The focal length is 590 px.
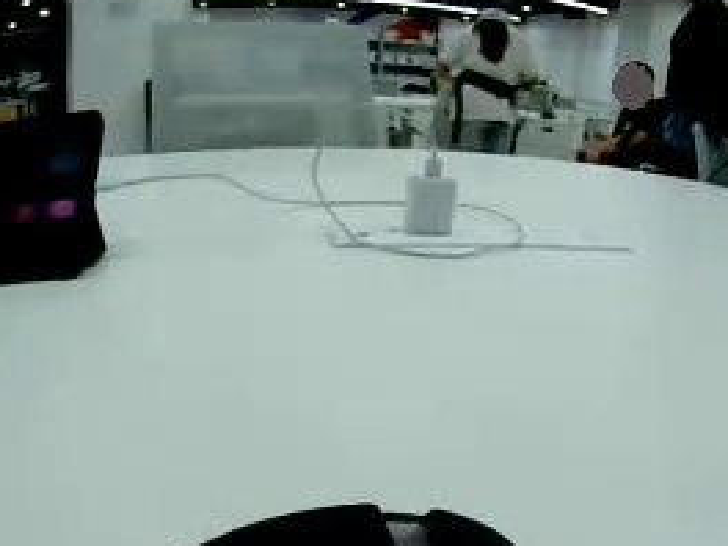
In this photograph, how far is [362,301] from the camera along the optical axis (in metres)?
0.396

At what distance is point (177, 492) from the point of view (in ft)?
0.675

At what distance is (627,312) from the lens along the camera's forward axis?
1.342 ft

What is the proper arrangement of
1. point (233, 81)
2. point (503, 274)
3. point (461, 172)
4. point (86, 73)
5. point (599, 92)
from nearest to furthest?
point (503, 274) < point (461, 172) < point (233, 81) < point (86, 73) < point (599, 92)

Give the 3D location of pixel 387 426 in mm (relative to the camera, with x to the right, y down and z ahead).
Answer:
(10, 69, 258)

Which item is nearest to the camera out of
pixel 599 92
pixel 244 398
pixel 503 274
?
pixel 244 398

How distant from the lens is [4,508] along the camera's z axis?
0.183 meters

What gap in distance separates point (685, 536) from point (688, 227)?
0.668 meters

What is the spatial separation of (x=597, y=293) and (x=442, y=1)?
6051mm

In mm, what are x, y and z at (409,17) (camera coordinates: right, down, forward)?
(455, -2693, 5730)

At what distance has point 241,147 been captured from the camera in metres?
1.145

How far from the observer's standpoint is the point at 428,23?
18.807 ft

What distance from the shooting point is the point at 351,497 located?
0.210m

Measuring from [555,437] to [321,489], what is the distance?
0.113 m

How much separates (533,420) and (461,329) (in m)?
0.103

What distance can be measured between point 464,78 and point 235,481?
2769 millimetres

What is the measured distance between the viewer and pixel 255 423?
0.254 metres

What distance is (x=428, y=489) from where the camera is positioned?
0.217 metres

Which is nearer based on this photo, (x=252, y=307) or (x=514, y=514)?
(x=514, y=514)

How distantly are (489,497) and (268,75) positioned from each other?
3.559 ft

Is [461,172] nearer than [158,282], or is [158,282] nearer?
[158,282]

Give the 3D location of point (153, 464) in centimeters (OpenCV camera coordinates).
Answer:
(-8.7, 7.6, 22.0)
